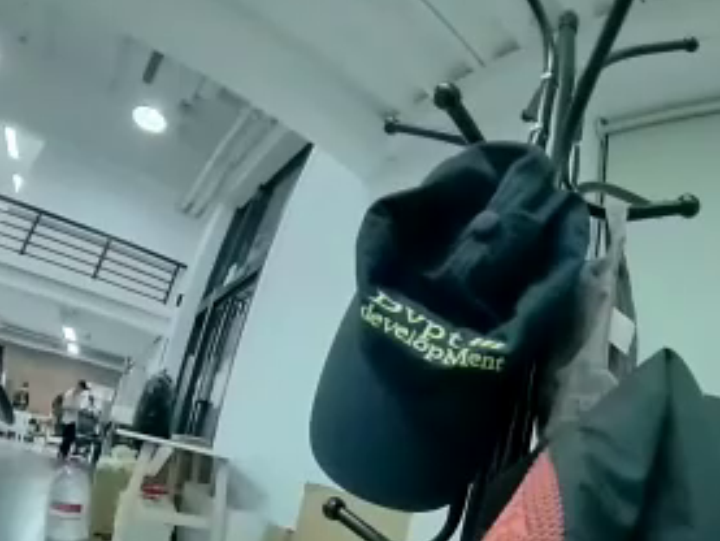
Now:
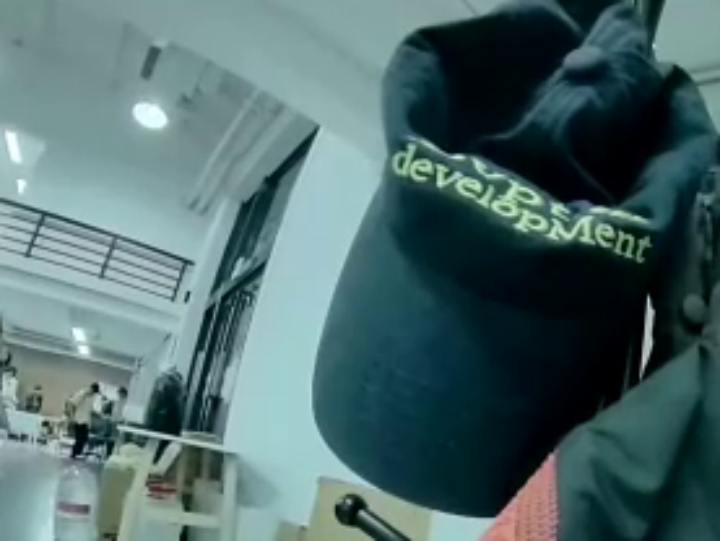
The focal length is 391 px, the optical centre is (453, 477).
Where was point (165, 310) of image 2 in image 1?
[156, 313]
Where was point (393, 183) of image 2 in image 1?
[360, 322]
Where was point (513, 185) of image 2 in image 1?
[428, 324]
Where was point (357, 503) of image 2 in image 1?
[339, 504]
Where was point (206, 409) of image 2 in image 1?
[195, 413]
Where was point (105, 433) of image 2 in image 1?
[93, 433]
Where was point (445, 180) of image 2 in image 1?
[388, 328]
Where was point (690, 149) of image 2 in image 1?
[558, 275]
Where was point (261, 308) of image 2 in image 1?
[253, 316]
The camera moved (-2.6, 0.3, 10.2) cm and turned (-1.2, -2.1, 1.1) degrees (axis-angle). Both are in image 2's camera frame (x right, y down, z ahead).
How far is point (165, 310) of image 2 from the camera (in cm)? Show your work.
In image 1: (156, 313)
Lens distortion: too large to triangulate
Estimated depth: about 475.3 cm
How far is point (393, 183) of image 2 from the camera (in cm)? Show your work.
In image 1: (360, 322)
Lens distortion: too large to triangulate
Estimated depth: about 10.5 cm
